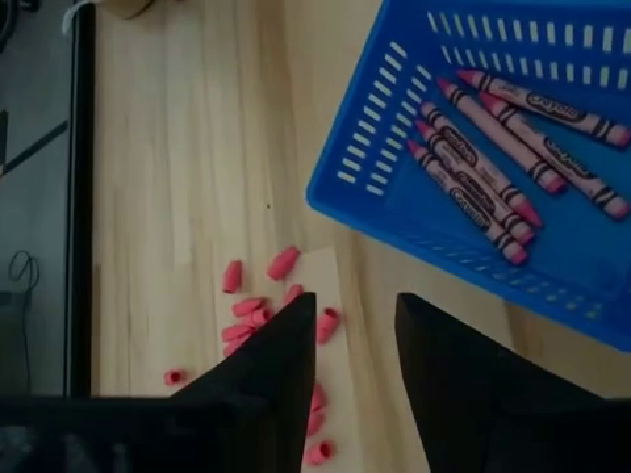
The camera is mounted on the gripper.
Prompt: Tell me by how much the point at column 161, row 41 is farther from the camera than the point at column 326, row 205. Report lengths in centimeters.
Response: 21.8 cm.

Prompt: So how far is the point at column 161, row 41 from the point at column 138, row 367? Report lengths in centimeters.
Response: 31.1 cm.

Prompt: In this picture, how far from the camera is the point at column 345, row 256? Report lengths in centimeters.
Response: 26.4 cm.

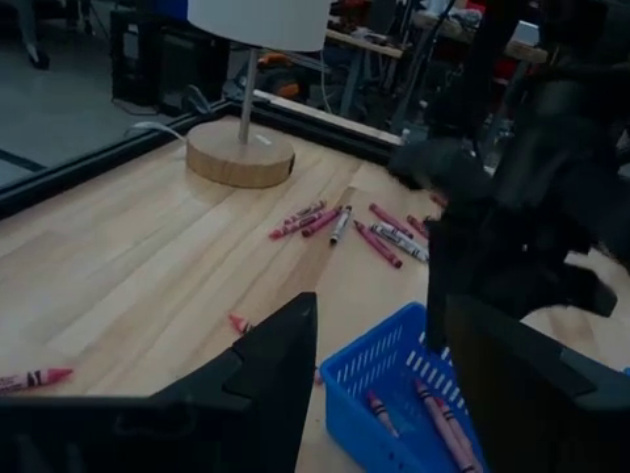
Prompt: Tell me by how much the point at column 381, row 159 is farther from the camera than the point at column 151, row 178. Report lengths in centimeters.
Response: 19.1 cm.

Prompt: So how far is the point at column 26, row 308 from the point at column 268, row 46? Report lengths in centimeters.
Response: 32.5 cm.

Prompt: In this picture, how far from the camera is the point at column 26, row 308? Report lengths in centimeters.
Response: 32.2 cm.

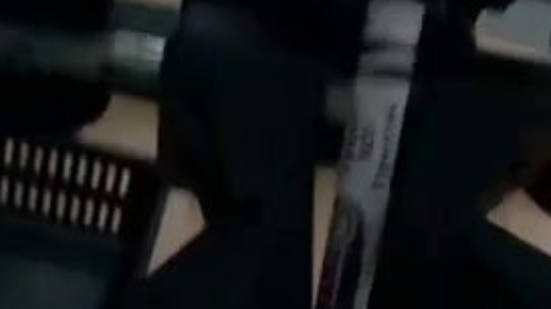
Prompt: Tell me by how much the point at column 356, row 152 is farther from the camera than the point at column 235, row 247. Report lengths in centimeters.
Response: 2.7 cm.

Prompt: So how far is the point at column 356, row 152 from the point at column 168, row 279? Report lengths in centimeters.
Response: 4.7 cm.

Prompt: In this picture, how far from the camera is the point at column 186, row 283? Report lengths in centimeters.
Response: 7.4 cm.

